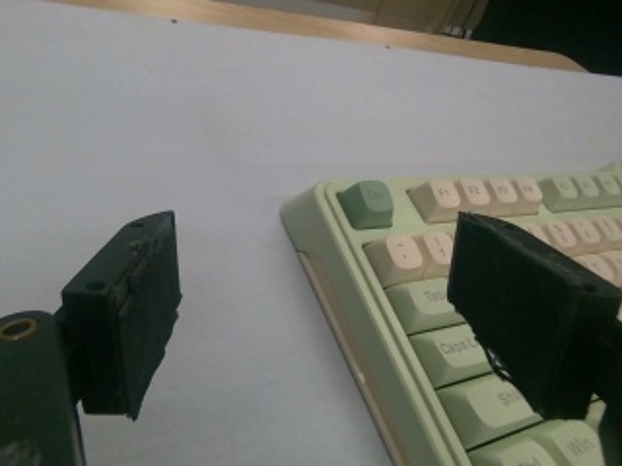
The camera's distance to the keyboard at (426, 307) comes out to 0.151 m.
Comparing how far point (123, 177) and point (290, 418) are from the camera, the nearer is point (290, 418).
The vector from point (177, 202) to the keyboard at (426, 307) has a length of 0.115 m.
Between point (341, 445) and point (177, 202), the one lying at greater depth is point (177, 202).
In camera coordinates, point (22, 166) has a depth of 0.173 m.
Seen from the camera, point (430, 272) lies at a depth of 0.168 m.
